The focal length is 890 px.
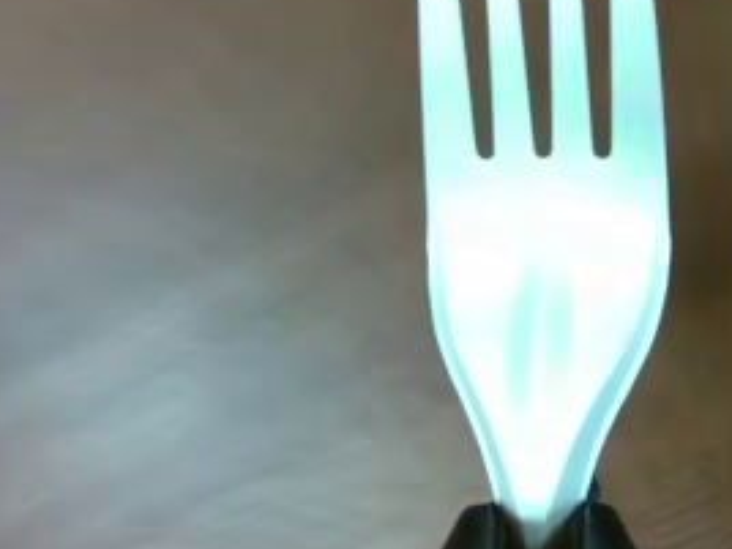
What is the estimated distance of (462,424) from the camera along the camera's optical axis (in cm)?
14.1

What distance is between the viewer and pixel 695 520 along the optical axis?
13.1 cm

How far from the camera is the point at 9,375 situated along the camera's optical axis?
0.163 m

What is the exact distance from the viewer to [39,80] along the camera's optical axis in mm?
163

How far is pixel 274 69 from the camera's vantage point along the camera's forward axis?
0.151 m

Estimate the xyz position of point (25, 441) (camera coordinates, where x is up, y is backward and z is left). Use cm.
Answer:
(-2.7, -16.2, 5.5)

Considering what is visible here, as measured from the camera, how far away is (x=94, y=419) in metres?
0.159

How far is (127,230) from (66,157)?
1.7cm

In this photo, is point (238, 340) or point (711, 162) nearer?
point (711, 162)

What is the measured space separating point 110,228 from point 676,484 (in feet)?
0.332

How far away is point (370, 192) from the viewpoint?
146mm

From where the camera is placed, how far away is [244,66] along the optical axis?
15.3cm

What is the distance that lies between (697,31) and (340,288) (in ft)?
0.232

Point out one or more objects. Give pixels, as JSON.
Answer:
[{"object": "white plastic fork", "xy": [539, 208]}]

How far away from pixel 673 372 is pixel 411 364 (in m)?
0.042

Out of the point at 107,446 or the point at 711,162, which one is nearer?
the point at 711,162

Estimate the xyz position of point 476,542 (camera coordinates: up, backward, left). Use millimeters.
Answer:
(-25, -83, -10)
